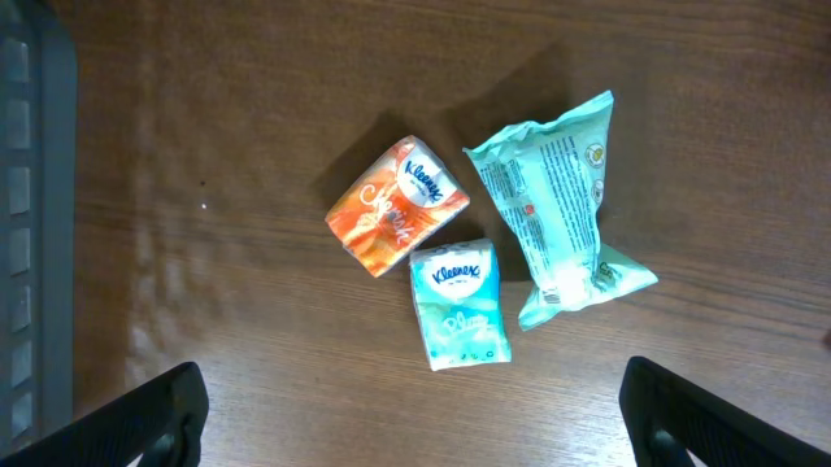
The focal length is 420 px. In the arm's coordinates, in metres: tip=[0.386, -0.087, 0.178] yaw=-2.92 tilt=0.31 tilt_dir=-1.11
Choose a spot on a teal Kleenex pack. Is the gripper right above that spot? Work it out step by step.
Teal Kleenex pack: at (455, 270)
Going straight down, the gripper lands at: (435, 248)
Error right in the picture ≈ 0.012 m
Error up in the picture ≈ -0.012 m
Picture right, in the arm's axes = (cos(yaw), sin(yaw)) = (cos(-2.92), sin(-2.92)) = (-0.976, -0.220)
Picture up, in the arm's axes = (-sin(yaw), cos(yaw)) = (0.220, -0.976)
Move = error right · picture right + error up · picture up = 0.012 · (-0.976, -0.220) + (-0.012) · (0.220, -0.976) = (-0.014, 0.009) m
Target = tip + move = (0.386, -0.087) + (-0.014, 0.009) = (0.372, -0.078) m
Length of the move = √((-0.014)² + 0.009²) = 0.017 m
Lined up (within 0.02 m)? 0.017 < 0.02, so yes
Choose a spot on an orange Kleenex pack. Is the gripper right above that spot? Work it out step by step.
Orange Kleenex pack: at (405, 196)
Going straight down, the gripper lands at: (435, 248)
Error right in the picture ≈ -0.018 m
Error up in the picture ≈ 0.032 m
Picture right, in the arm's axes = (cos(yaw), sin(yaw)) = (cos(-2.92), sin(-2.92)) = (-0.976, -0.220)
Picture up, in the arm's axes = (-sin(yaw), cos(yaw)) = (0.220, -0.976)
Move = error right · picture right + error up · picture up = -0.018 · (-0.976, -0.220) + 0.032 · (0.220, -0.976) = (0.025, -0.027) m
Target = tip + move = (0.386, -0.087) + (0.025, -0.027) = (0.411, -0.114) m
Length of the move = √(0.025² + (-0.027)²) = 0.037 m
Lined up (within 0.02 m)? 0.037 ≥ 0.02, so no
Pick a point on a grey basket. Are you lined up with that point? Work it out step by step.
Grey basket: at (39, 69)
Going straight down, the gripper lands at: (435, 248)
Error right in the picture ≈ -0.244 m
Error up in the picture ≈ 0.105 m
Picture right, in the arm's axes = (cos(yaw), sin(yaw)) = (cos(-2.92), sin(-2.92)) = (-0.976, -0.220)
Picture up, in the arm's axes = (-sin(yaw), cos(yaw)) = (0.220, -0.976)
Move = error right · picture right + error up · picture up = -0.244 · (-0.976, -0.220) + 0.105 · (0.220, -0.976) = (0.261, -0.049) m
Target = tip + move = (0.386, -0.087) + (0.261, -0.049) = (0.647, -0.136) m
Length of the move = √(0.261² + (-0.049)²) = 0.266 m
Lined up (within 0.02 m)? 0.266 ≥ 0.02, so no
